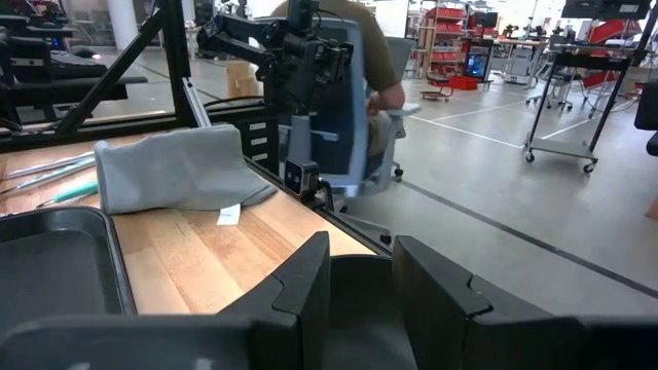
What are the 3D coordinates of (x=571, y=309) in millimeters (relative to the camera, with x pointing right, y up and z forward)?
(1026, -522, 1413)

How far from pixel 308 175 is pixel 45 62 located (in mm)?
475

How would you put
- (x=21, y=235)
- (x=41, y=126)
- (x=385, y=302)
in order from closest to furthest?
(x=385, y=302)
(x=21, y=235)
(x=41, y=126)

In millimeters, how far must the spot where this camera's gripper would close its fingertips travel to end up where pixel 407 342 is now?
182

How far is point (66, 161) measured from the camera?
21.61 inches

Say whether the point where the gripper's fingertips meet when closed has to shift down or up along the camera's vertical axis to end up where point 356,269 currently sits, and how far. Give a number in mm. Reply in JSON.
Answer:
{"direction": "down", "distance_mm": 42}

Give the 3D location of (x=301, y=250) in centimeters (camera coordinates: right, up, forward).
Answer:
(-0.8, -1.7, 9.2)

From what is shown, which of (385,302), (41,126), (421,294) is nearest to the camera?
(421,294)

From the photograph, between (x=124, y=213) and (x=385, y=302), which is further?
(x=124, y=213)

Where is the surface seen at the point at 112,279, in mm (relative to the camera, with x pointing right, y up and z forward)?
(-202, -83, 303)

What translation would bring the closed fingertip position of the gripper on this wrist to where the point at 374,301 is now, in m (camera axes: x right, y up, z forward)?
(0.023, -0.068, 0.145)

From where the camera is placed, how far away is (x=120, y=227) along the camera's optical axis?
39.2 centimetres

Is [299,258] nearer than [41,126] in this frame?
Yes

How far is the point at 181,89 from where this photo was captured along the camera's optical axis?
2.468 feet

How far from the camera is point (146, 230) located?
39.1 cm

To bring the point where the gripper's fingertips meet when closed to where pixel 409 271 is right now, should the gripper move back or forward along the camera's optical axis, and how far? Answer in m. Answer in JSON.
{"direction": "back", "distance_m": 0.023}

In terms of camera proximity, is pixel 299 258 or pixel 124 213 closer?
pixel 299 258

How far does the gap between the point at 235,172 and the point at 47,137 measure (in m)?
0.43

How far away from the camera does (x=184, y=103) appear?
0.77 m

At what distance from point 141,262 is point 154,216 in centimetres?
9.3

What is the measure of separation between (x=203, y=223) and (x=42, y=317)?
0.566 ft

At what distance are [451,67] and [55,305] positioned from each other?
5.42 meters

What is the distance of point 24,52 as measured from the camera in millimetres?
505

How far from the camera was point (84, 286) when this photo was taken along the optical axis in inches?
11.92

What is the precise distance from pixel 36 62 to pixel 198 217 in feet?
1.29

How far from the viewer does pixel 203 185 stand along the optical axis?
0.44 meters

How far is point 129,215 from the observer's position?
1.373ft
